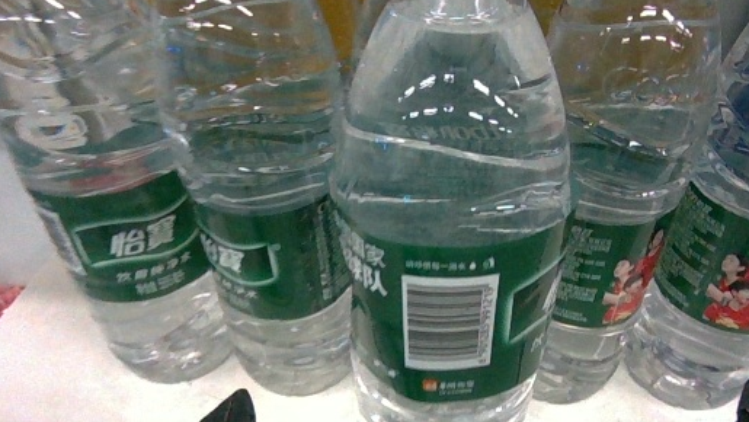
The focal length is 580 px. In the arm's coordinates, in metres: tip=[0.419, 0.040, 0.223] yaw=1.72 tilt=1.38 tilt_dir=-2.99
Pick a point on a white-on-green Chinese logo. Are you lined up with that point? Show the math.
White-on-green Chinese logo: at (131, 245)
Spot straight below the gripper: below the image
Offset right in the image ≈ -0.131 m
Offset up in the image ≈ 0.116 m
Image right, in the arm's axes = (cos(yaw), sin(yaw)) = (cos(1.72), sin(1.72)) = (-0.149, 0.989)
Image up, in the arm's axes = (-sin(yaw), cos(yaw)) = (-0.989, -0.149)
Move = offset right × image right + offset up × image up = -0.131 × (-0.149, 0.989) + 0.116 × (-0.989, -0.149) = (-0.095, -0.147) m
Target = tip + move = (0.419, 0.040) + (-0.095, -0.147) = (0.324, -0.107) m
Distance to move = √((-0.095)² + (-0.147)²) = 0.175 m
Lined up (within 0.02 m)? 0.175 ≥ 0.02, so no
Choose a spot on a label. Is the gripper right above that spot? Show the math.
Label: at (748, 281)
Spot straight below the gripper: below the image
Offset right in the image ≈ 0.109 m
Offset up in the image ≈ 0.107 m
Image right, in the arm's axes = (cos(yaw), sin(yaw)) = (cos(1.72), sin(1.72)) = (-0.149, 0.989)
Image up, in the arm's axes = (-sin(yaw), cos(yaw)) = (-0.989, -0.149)
Move = offset right × image right + offset up × image up = 0.109 × (-0.149, 0.989) + 0.107 × (-0.989, -0.149) = (-0.122, 0.092) m
Target = tip + move = (0.419, 0.040) + (-0.122, 0.092) = (0.297, 0.132) m
Distance to move = √((-0.122)² + 0.092²) = 0.153 m
Lined up (within 0.02 m)? 0.153 ≥ 0.02, so no
